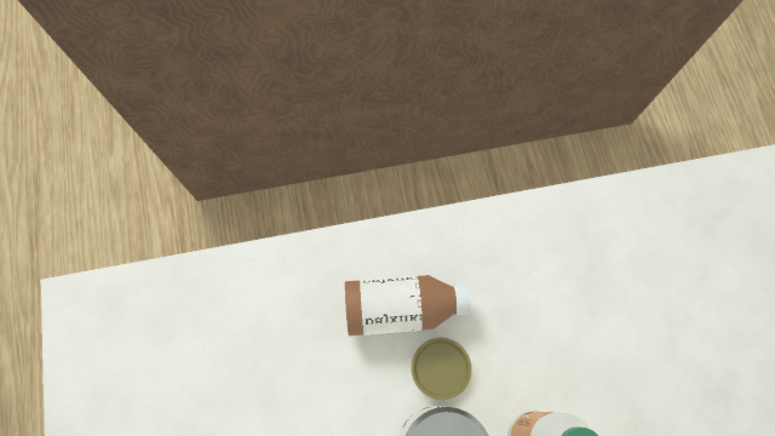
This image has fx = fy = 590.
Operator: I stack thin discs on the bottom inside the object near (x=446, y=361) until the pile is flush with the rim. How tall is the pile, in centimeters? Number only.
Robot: 0.7
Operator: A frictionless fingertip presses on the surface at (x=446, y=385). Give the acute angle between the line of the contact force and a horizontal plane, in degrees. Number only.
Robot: 89
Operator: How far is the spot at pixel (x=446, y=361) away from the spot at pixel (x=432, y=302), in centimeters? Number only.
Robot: 7.5
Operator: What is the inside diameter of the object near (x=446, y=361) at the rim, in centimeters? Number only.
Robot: 5.4
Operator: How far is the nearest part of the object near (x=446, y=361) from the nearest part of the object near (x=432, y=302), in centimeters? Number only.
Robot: 1.1
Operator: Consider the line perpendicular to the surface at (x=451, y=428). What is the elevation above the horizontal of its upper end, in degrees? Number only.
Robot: 90
